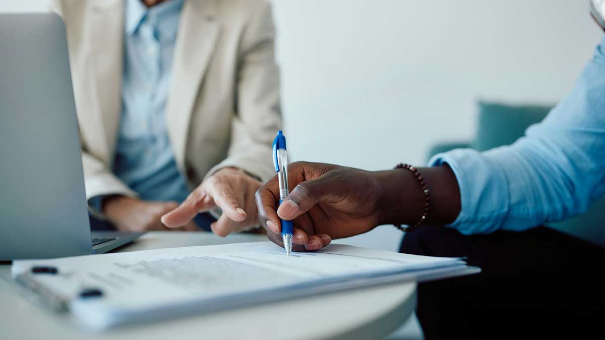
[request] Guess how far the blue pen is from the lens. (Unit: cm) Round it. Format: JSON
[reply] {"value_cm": 63}
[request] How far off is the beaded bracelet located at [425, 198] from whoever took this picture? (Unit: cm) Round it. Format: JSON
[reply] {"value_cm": 72}
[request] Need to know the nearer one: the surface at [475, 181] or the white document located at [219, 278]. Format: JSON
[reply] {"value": "white document located at [219, 278]"}
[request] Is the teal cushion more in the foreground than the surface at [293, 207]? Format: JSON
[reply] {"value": false}
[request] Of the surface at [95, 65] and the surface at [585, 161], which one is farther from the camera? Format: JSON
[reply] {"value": "surface at [95, 65]"}
